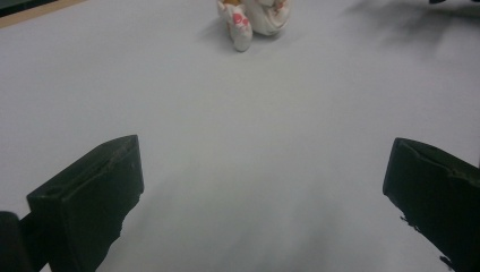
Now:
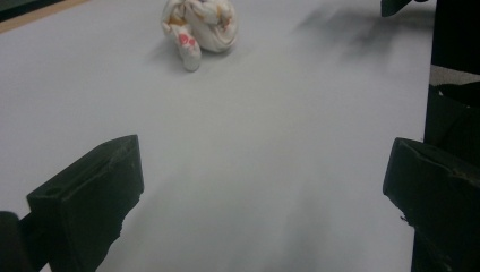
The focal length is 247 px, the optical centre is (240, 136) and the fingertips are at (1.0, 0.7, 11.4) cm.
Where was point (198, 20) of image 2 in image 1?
[253, 1]
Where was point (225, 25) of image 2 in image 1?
[279, 8]
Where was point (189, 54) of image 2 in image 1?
[241, 34]
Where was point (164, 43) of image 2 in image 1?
[217, 22]
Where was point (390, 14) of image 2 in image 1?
[438, 1]
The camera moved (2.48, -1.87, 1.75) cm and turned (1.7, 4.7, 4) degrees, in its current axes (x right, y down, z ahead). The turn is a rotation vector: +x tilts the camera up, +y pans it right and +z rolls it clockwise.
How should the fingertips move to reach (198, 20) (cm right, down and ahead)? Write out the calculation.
Same point in image 1: (253, 1)
Lens distortion: small
Corrected for the turn = (253, 1) rotated by (-1.7, -4.7, -4) degrees = (224, 10)
Disparity in x = 224 - 198 = 26 px
Pixels from centre = 224 - 240 = -16 px
Depth = (focal length * move right - pixels from centre * move ahead) / disparity = (247 * 2.48 - (-16) * 1.75) / 26 = (612.56 - (-28)) / 26 = 640.56 / 26 = 24.6 cm
Right of the camera = (x - centre x) * depth / focal length = (198 - 240) * 24.6 / 247 = -4.2 cm
Down from the camera = (y - centre y) * depth / focal length = (20 - 136) * 24.6 / 247 = -11.6 cm
From the fingertips = (right, down, depth) - fingertips = (-4.2, -11.6, 24.6) - (1.0, 0.7, 11.4) = (-5.2, -12.3, 13.2) cm
Between the fingers? no
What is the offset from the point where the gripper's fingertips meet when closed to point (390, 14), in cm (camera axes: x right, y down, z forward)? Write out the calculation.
Same point in image 1: (438, 1)
Lens distortion: small
Corrected for the turn = (438, 1) rotated by (-1.7, -4.7, -4) degrees = (395, 6)
Disparity in y = 6 - 14 = -8 px, too small to triangulate
Depth ~ 25.7 cm
Right of the camera ~ 15.8 cm
Down from the camera ~ -12.9 cm
From the fingertips = (right, down, depth) - fingertips = (15.8, -12.9, 25.7) - (1.0, 0.7, 11.4) = (14.8, -13.6, 14.3) cm
Between the fingers? no
